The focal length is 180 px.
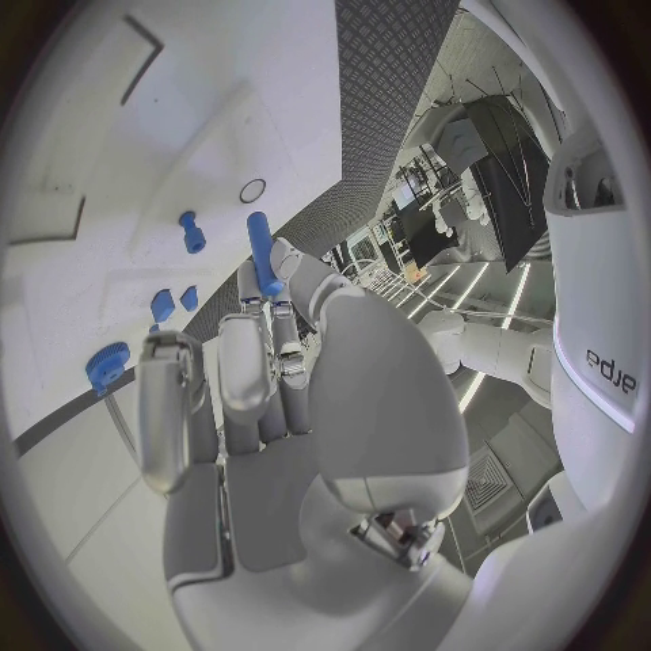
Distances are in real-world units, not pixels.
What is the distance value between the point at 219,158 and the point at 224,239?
0.270 ft

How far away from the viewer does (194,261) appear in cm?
14.3

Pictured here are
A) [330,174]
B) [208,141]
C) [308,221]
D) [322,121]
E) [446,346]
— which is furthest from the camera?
[446,346]

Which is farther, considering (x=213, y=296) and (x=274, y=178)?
(x=213, y=296)

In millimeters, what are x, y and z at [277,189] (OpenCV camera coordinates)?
(-37, -96, 143)

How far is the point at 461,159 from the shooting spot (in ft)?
2.726

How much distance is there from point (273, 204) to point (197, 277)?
4.04 inches

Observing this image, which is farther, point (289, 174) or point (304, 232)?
point (304, 232)

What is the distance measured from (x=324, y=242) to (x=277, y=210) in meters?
0.278

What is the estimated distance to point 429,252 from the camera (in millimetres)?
2789

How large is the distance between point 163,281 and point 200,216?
6.7 cm

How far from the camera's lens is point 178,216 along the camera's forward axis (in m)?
0.089

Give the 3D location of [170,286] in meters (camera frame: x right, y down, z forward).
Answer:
(-0.144, -0.029, 0.142)

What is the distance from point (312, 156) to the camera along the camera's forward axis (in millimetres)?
134

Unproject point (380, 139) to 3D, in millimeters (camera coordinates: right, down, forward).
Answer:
(70, -171, 161)

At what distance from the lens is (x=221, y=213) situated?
0.120 meters

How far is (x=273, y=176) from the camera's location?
125mm

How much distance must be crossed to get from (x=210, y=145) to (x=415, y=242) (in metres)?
3.279

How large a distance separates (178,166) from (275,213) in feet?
0.405

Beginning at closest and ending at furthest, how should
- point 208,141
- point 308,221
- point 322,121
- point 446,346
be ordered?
point 208,141 < point 322,121 < point 308,221 < point 446,346

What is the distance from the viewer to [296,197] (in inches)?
6.98

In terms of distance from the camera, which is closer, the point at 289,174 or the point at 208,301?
the point at 289,174

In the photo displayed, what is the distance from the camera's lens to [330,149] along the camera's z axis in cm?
13.9
